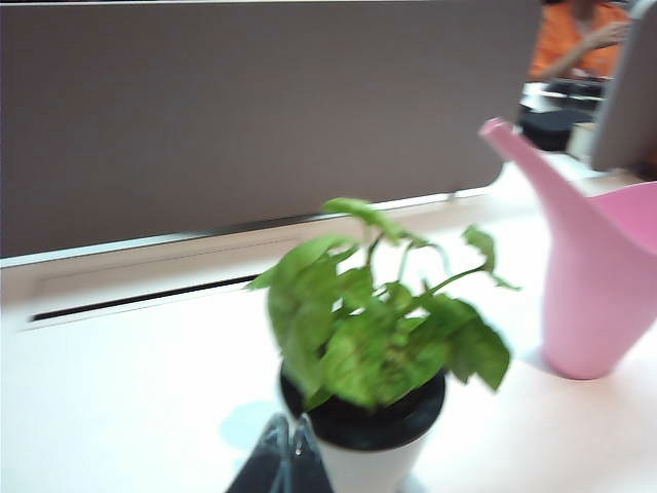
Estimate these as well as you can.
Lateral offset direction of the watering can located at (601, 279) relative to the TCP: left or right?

right

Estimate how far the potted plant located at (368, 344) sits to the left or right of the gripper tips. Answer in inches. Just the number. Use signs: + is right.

+1

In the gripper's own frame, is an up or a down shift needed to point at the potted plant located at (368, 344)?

down

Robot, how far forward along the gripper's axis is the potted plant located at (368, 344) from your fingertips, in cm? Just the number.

15

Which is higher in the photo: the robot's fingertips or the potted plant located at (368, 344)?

the potted plant located at (368, 344)

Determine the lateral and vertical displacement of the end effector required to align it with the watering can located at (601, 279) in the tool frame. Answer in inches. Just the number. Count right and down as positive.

(+10, +6)

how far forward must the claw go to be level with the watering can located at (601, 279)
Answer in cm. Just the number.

30

